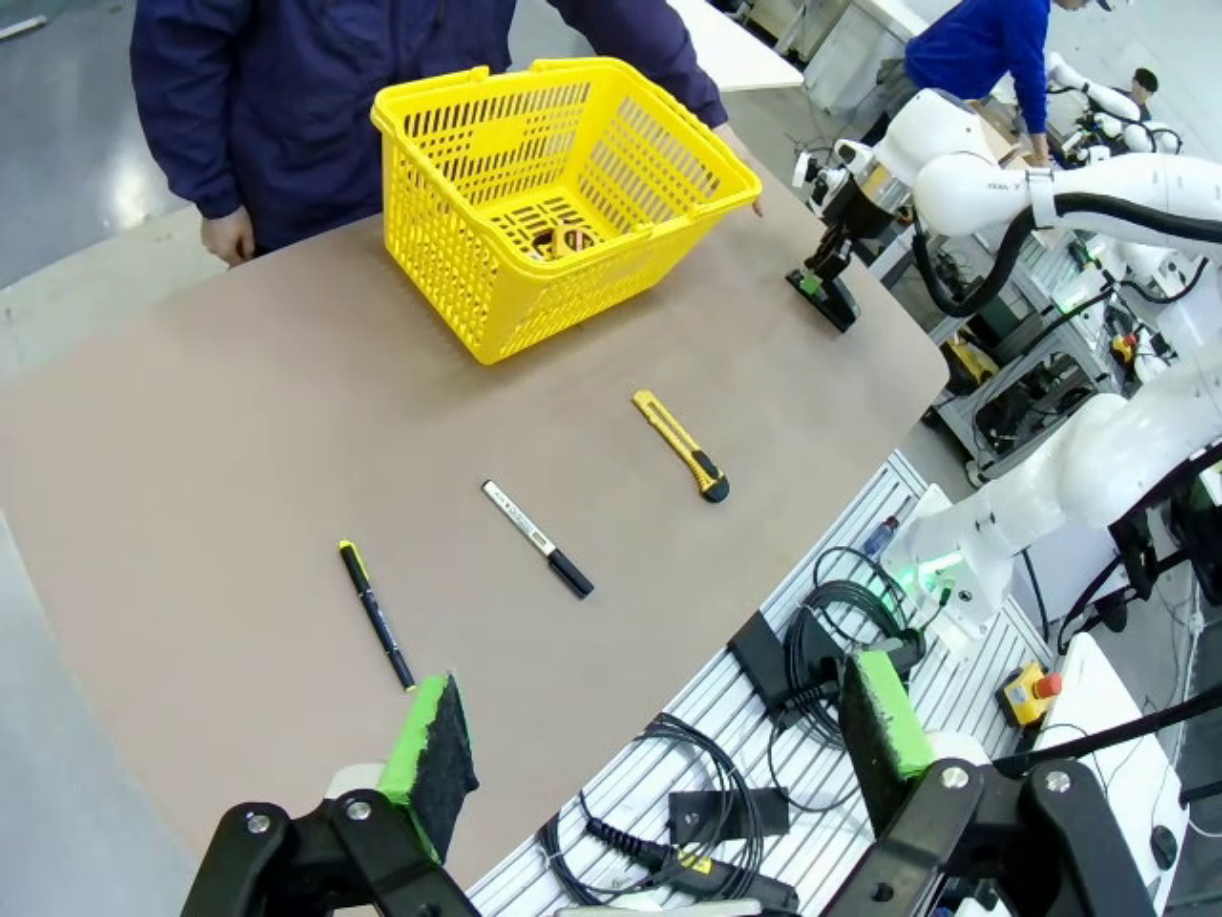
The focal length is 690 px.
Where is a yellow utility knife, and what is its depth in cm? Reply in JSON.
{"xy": [715, 488], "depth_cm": 71.3}
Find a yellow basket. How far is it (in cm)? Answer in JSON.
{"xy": [499, 163], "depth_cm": 73.4}
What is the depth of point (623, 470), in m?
0.691
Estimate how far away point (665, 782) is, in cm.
70.0
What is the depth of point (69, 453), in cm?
47.1
